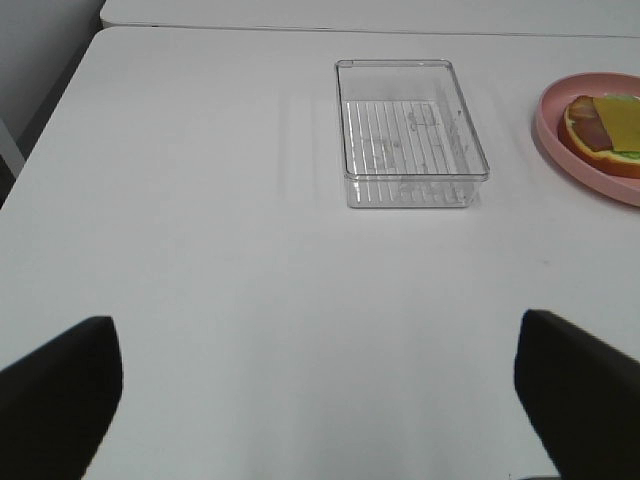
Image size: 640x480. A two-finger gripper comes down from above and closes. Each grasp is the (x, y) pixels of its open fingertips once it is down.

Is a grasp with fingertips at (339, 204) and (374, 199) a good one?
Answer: No

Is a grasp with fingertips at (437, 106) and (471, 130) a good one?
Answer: No

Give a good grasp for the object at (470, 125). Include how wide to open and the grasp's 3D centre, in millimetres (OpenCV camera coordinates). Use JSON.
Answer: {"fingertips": [[439, 147], [488, 151]], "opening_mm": 50, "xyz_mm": [152, -71, 514]}

